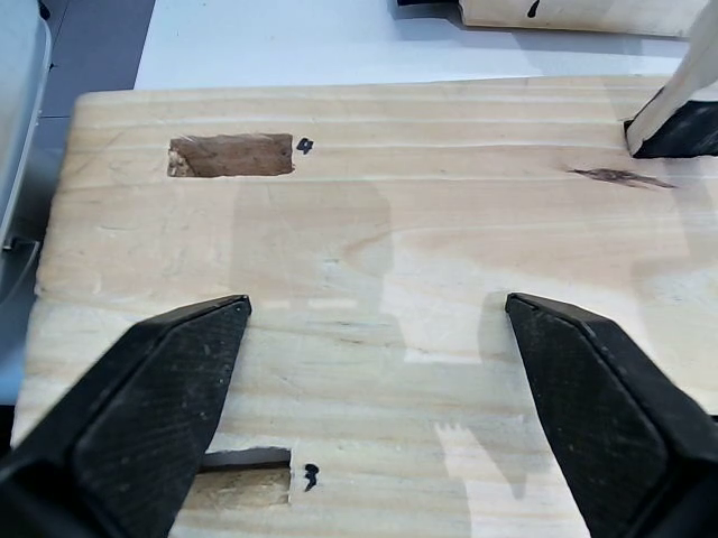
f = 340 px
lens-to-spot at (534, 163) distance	12 centimeters
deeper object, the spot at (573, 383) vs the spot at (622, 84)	the spot at (622, 84)
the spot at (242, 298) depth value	10 centimeters
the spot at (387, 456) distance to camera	9 centimeters
